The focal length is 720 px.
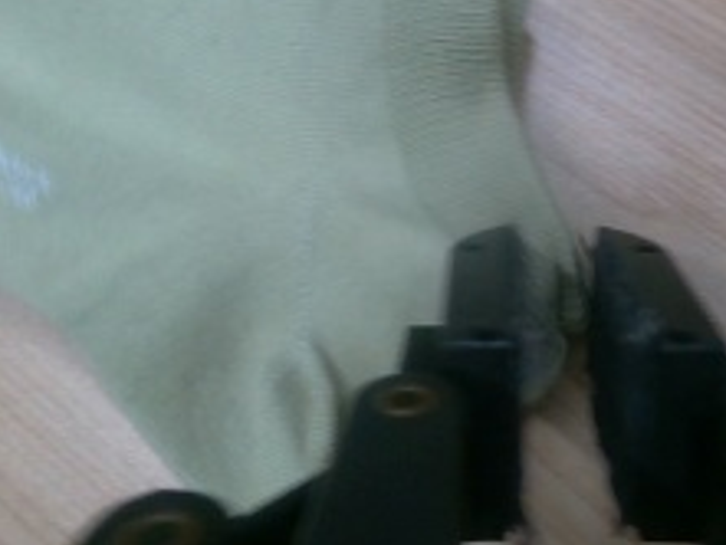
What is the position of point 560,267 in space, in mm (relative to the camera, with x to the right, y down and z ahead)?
(27, -1, 96)

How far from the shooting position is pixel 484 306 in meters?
0.080

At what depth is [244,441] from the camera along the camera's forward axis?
0.341ft

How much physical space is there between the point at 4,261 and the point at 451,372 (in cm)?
8.4

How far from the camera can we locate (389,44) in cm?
11.1

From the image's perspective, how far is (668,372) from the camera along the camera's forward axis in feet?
0.228

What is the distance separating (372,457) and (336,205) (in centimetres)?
5.2

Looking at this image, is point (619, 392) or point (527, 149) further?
point (527, 149)

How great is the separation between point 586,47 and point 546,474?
7.5 centimetres

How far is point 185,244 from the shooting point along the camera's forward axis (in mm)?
115

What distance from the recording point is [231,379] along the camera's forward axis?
0.349 ft

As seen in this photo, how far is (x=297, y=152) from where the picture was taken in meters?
0.113

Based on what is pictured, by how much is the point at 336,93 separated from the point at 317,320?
1.42 inches

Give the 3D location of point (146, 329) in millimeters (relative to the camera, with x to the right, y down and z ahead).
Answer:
(-31, 8, 111)

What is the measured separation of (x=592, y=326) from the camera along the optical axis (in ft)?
0.295

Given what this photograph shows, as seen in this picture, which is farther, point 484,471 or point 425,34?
point 425,34

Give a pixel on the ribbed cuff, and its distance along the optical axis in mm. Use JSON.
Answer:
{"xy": [445, 77], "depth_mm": 108}

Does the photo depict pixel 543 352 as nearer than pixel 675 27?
Yes
